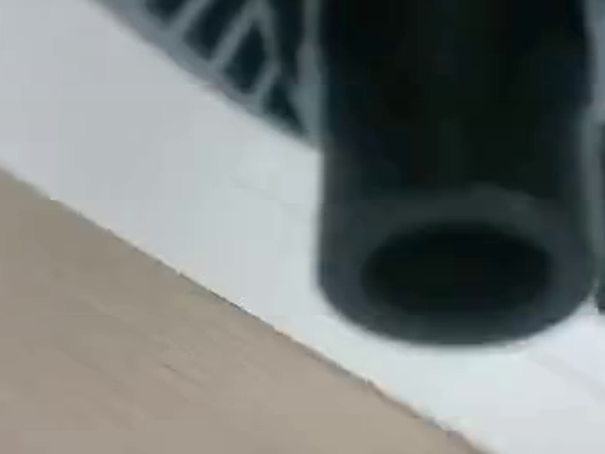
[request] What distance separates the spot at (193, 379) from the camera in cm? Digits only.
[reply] 37.1
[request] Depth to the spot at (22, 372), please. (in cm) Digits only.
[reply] 37.1
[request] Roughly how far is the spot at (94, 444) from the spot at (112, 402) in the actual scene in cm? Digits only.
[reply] 1.9
